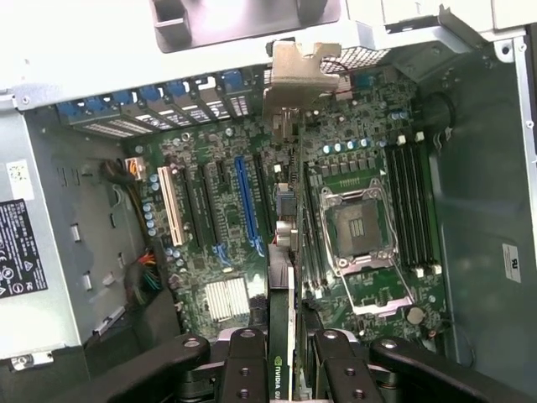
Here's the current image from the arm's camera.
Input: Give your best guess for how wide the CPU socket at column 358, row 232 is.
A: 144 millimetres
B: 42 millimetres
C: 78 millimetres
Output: C
